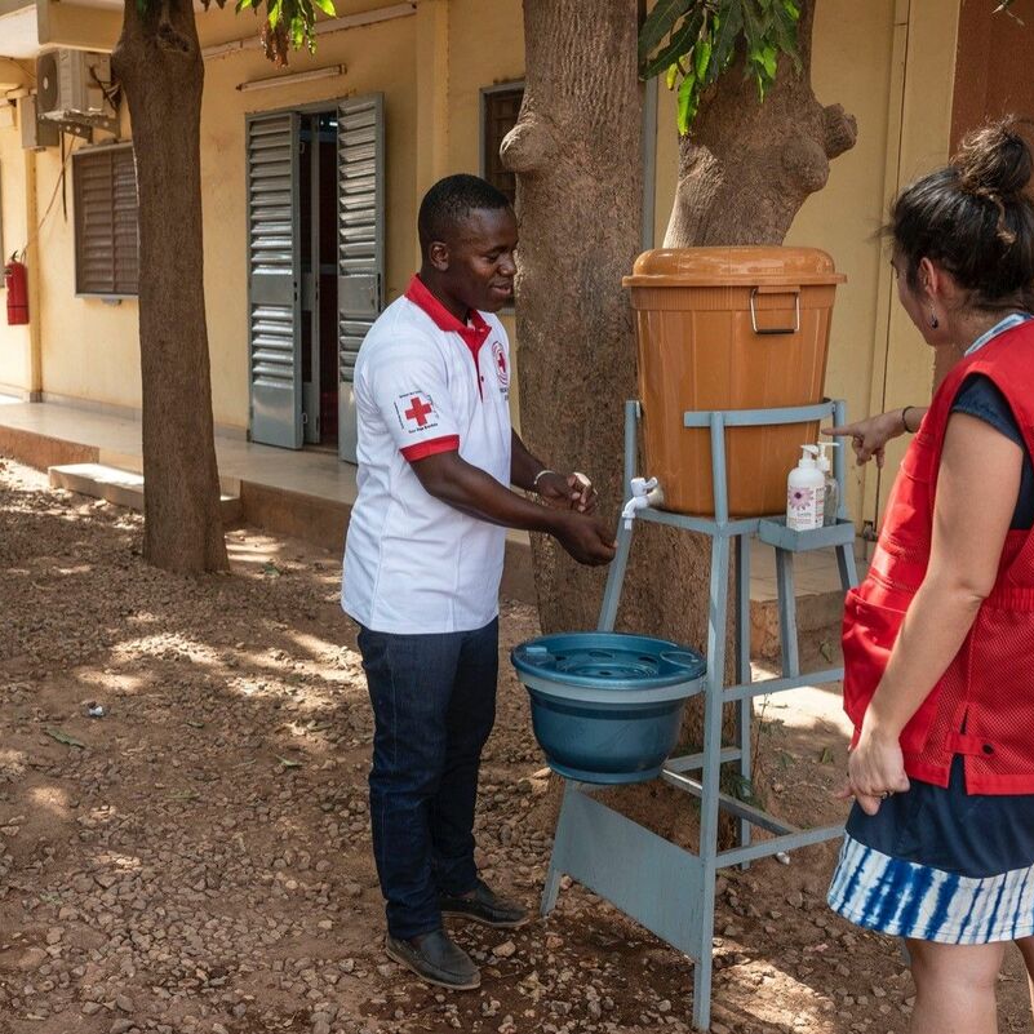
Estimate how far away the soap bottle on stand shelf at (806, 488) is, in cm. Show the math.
Edges: (807, 444), (804, 530)
Real size ≈ 17.8 cm
Size in the image = √((807 − 804)² + (530 − 444)²) = 86 px
Focal length ≈ 1370 px
Depth = focal length × real size / size in the image = 1370 × 17.8 / 86 = 283.6 cm
